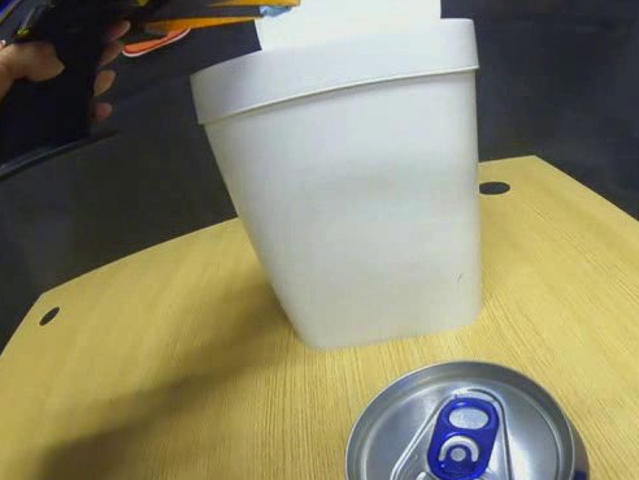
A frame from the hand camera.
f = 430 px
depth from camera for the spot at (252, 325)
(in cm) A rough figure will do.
Maybe 40 centimeters.
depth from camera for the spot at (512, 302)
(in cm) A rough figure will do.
Maybe 32 centimeters.
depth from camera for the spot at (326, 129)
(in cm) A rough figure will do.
Maybe 25 centimeters.
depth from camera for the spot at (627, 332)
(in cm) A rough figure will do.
Maybe 24 centimeters.
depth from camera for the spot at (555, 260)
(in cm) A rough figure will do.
Maybe 35 centimeters.
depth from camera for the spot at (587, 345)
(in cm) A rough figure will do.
Maybe 25 centimeters.
